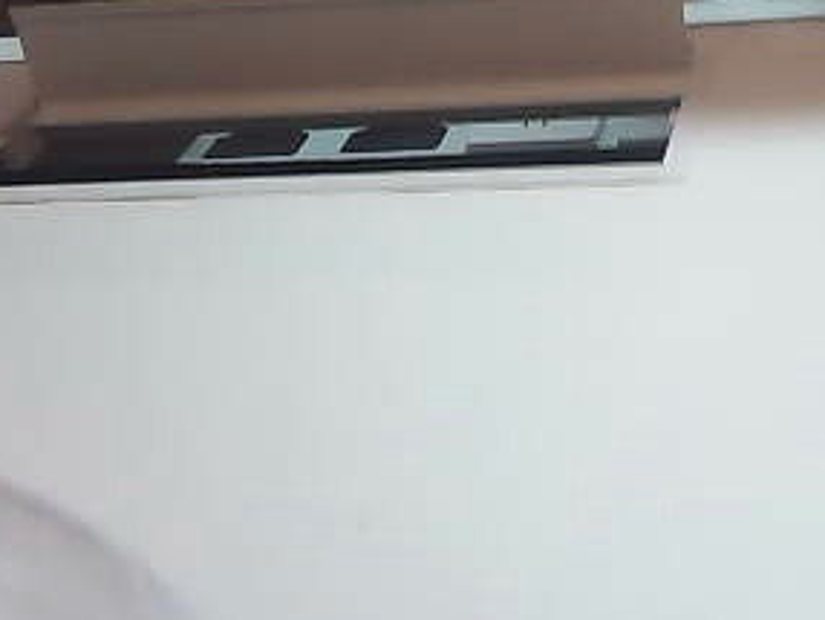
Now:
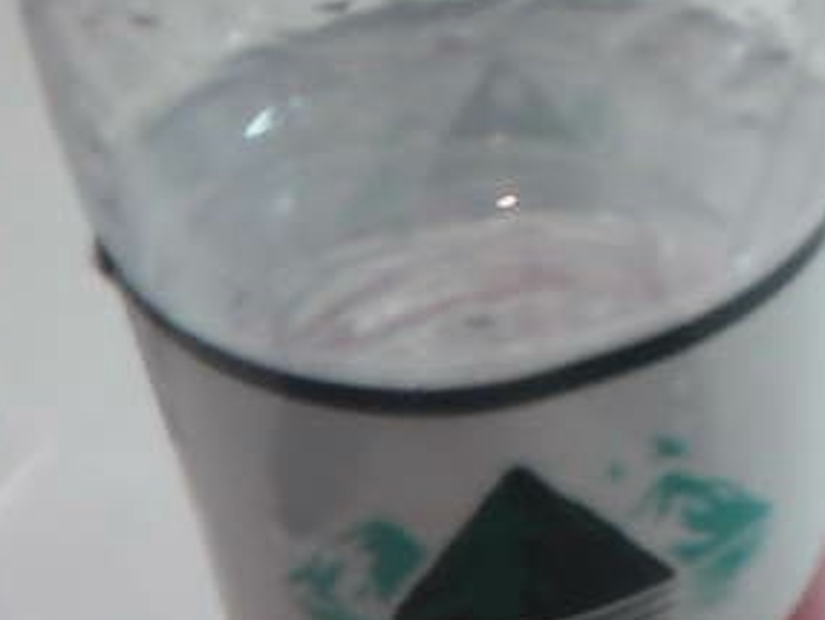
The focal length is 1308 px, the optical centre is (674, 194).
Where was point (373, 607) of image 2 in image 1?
out of view
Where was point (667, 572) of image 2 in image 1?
out of view
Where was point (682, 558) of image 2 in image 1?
out of view
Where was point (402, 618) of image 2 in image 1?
out of view
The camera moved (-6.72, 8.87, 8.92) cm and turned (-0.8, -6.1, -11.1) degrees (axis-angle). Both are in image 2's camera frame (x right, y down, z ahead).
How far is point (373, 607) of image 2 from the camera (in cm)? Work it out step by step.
Match in image 1: out of view, so can't triangulate
Depth by eye ≈ 9.8 cm
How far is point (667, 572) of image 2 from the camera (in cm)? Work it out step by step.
Match in image 1: out of view, so can't triangulate
Depth by eye ≈ 10.0 cm
